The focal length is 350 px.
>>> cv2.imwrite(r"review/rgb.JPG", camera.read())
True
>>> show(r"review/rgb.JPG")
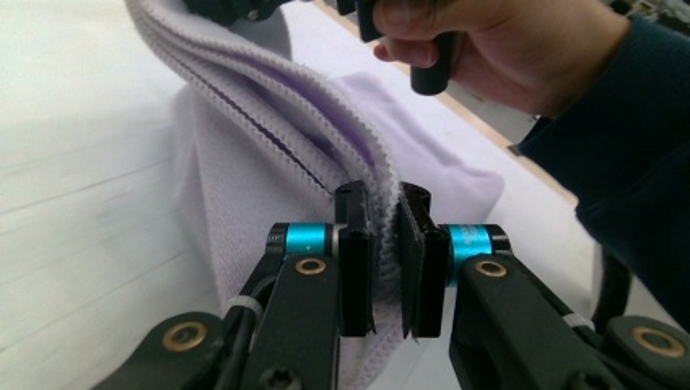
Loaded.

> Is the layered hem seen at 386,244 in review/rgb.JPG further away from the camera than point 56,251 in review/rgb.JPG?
No
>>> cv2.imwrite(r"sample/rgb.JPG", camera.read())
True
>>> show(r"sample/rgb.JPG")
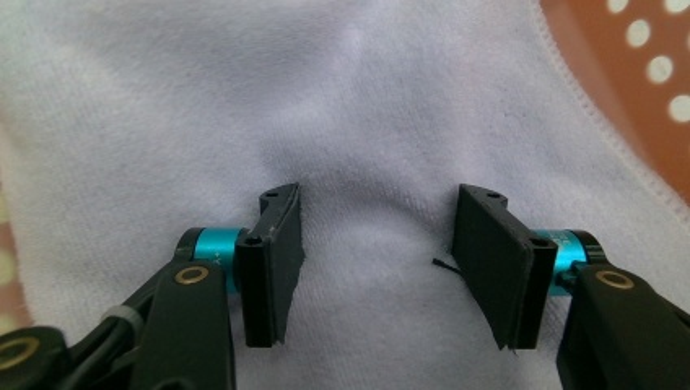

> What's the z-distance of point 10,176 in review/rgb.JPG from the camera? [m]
0.161
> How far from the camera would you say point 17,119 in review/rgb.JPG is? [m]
0.182
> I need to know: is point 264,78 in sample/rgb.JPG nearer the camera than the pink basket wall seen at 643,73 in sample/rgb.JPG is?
Yes
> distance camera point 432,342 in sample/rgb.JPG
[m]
0.105
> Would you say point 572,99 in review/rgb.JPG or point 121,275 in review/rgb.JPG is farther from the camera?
point 572,99 in review/rgb.JPG
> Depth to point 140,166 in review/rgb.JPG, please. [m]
0.195
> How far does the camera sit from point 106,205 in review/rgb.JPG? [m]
0.171
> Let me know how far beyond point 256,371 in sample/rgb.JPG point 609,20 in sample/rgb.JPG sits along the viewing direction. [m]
0.047
